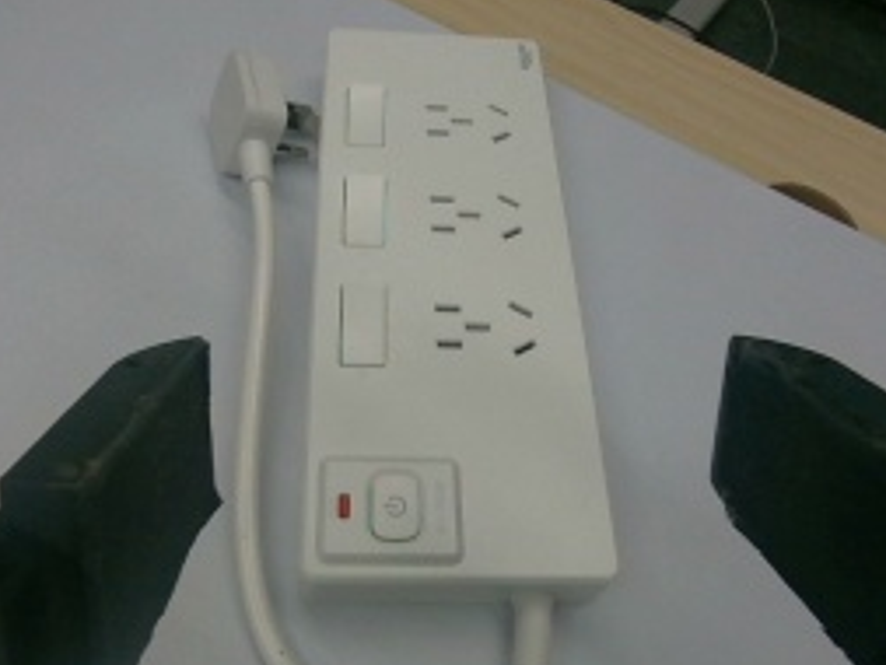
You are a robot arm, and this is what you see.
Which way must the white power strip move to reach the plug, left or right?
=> left
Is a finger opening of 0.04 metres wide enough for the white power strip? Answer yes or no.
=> no
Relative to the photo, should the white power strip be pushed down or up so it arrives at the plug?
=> up
